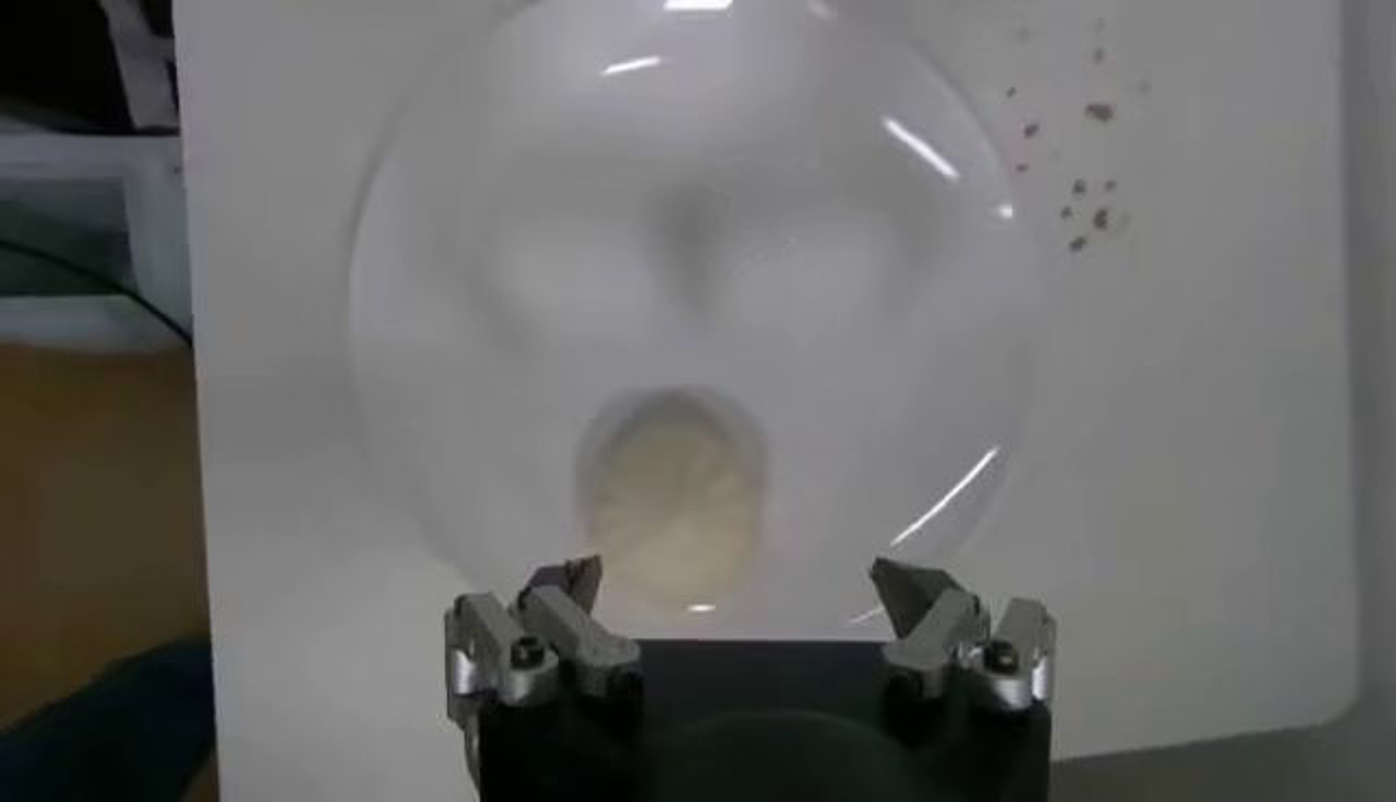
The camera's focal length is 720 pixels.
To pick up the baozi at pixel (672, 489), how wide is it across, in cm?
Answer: Approx. 8.6 cm
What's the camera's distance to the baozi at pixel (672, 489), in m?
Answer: Approx. 0.337 m
